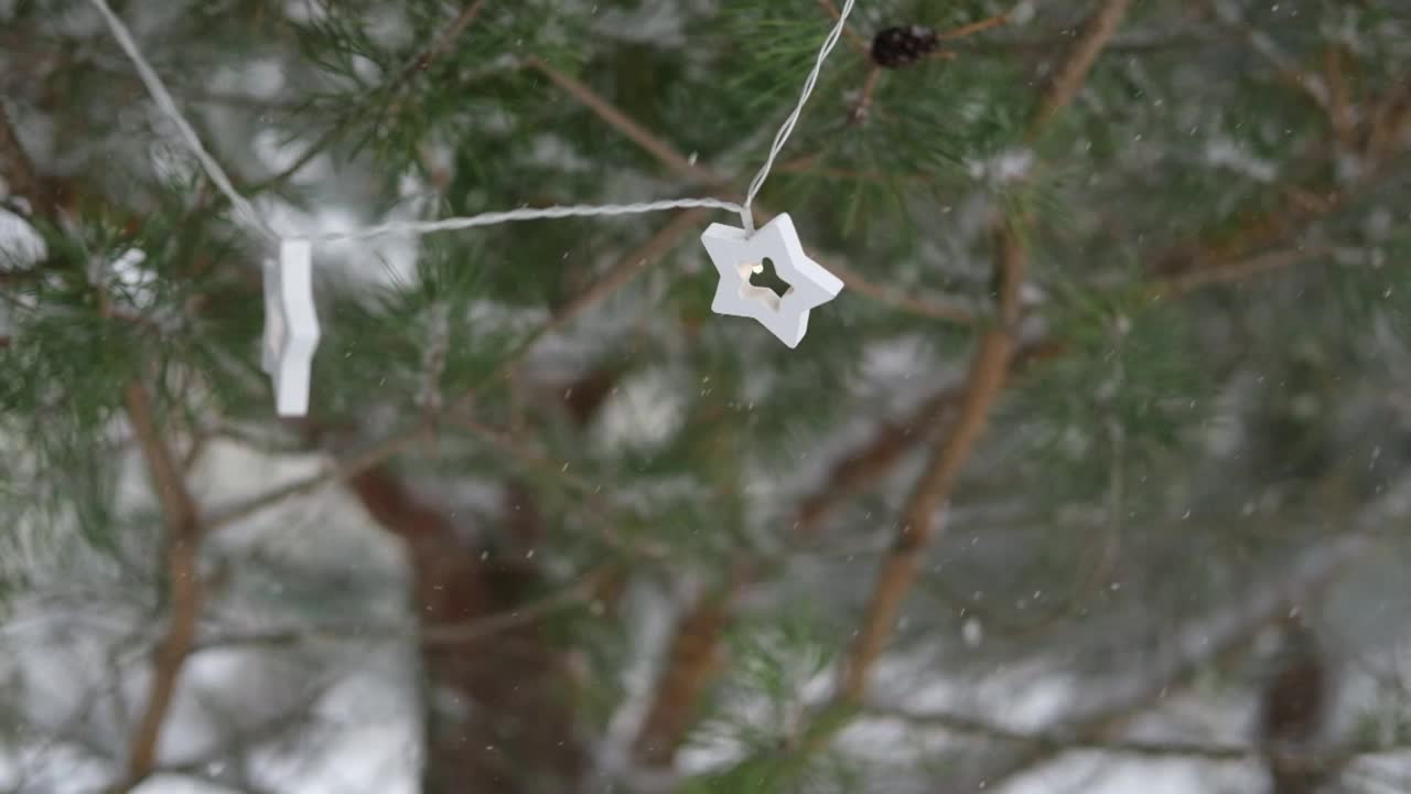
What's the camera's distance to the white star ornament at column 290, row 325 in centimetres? 64.2 centimetres
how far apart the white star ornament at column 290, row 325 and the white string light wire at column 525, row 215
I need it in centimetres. 8.6 centimetres
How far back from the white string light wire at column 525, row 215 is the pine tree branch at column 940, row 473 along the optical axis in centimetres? 27.2 centimetres
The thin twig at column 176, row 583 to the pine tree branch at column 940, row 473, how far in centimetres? 35.3 centimetres
